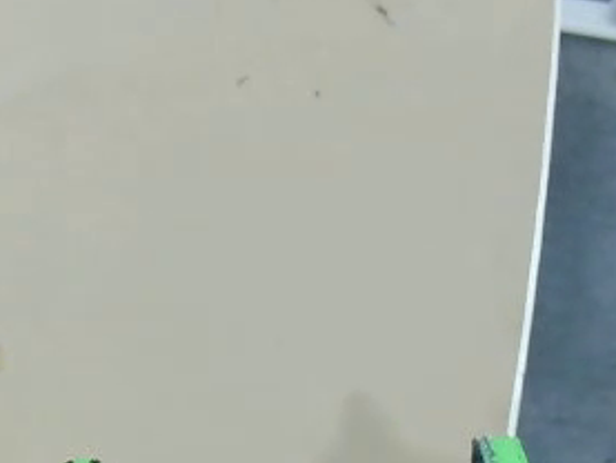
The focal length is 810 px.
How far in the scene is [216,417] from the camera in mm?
321

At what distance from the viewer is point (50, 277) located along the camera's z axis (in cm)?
34.4

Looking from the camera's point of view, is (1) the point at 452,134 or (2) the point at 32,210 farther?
(2) the point at 32,210

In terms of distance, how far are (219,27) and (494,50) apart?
120 millimetres

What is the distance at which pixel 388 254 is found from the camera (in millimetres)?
319

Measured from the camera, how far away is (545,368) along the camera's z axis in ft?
3.776

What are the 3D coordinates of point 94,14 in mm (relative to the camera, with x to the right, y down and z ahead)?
(-99, -103, 361)

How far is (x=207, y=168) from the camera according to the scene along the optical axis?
1.111ft

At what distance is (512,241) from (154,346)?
0.501 ft

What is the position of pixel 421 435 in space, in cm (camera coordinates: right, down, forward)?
(4.5, 7.9, 30.6)

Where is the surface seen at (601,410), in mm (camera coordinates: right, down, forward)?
(439, 260, 1126)

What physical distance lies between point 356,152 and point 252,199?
4.7cm

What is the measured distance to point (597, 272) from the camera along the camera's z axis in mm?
1163

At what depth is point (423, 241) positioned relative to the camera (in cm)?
31.8

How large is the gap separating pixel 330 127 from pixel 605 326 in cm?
94.2

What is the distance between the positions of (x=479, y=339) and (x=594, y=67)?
103.4 centimetres

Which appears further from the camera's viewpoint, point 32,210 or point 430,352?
point 32,210

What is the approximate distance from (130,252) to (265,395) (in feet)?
0.277

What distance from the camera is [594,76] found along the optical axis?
121.4 cm

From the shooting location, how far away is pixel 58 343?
1.109 ft
